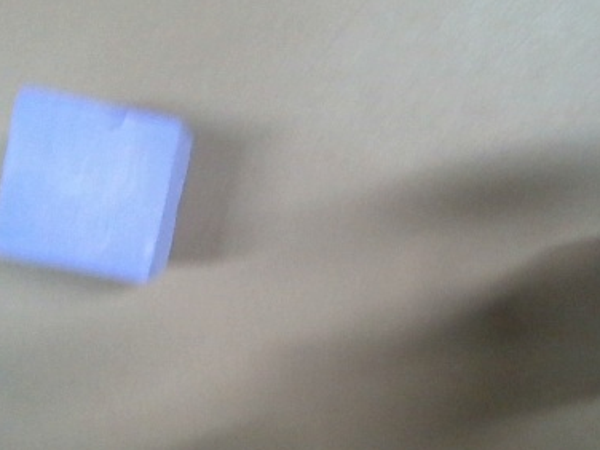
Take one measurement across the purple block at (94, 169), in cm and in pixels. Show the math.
True size ≈ 6.2 cm
Edge pixels: (75, 272), (107, 104)
Apparent size = √((107 - 75)² + (272 - 104)²) = 171 px
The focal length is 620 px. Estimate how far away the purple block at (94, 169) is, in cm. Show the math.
Depth = focal length × true size / apparent size = 620 × 6.2 / 171 = 22.5 cm
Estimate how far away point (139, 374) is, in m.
0.290
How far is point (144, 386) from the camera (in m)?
0.291
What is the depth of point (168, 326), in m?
0.289
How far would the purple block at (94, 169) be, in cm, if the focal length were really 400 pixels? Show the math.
Depth = focal length × true size / apparent size = 400 × 6.2 / 171 = 14.5 cm
